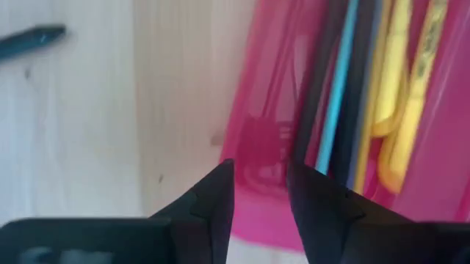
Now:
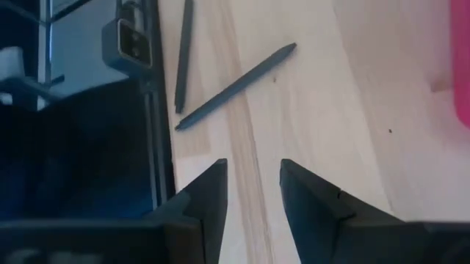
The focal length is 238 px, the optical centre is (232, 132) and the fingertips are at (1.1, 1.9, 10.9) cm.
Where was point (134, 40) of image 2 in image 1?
out of view
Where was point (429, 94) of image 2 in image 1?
[209, 147]
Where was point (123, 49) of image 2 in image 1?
out of view
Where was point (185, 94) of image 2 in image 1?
out of view
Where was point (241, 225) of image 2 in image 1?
out of view
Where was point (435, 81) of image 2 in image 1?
[215, 134]
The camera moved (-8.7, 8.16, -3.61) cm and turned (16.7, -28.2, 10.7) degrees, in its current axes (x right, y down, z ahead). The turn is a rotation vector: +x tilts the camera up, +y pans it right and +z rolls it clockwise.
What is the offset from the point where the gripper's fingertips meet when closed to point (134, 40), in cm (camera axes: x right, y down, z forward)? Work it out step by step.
Same point in image 1: out of view, so can't triangulate
Depth by eye ≈ 25.0 cm
Right of the camera ≈ -10.4 cm
Down from the camera ≈ -9.8 cm
From the fingertips = (right, down, depth) - fingertips = (-10.4, -9.8, 25.0) - (1.1, 1.9, 10.9) = (-11.5, -11.7, 14.1) cm
Is that point where the fingertips would close? no
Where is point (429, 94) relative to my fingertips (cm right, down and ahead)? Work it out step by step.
Same point in image 1: (209, 147)
Lens distortion: small
Corrected for the turn = (209, 147) rotated by (-16.7, 28.2, -10.7) degrees = (346, 218)
Disparity in y = 218 - 94 = 124 px
Pixels from centre = 218 - 132 = 86 px
Depth = (focal length × move down - pixels from centre × move ahead) / disparity = (238 × 8.16 - 86 × (-3.61)) / 124 = (1942.08 - (-310.46)) / 124 = 2252.54 / 124 = 18.2 cm
Right of the camera ≈ 15.3 cm
Down from the camera ≈ -3.0 cm
From the fingertips = (right, down, depth) - fingertips = (15.3, -3.0, 18.2) - (1.1, 1.9, 10.9) = (14.2, -4.9, 7.3) cm
Is that point where the fingertips would close? no
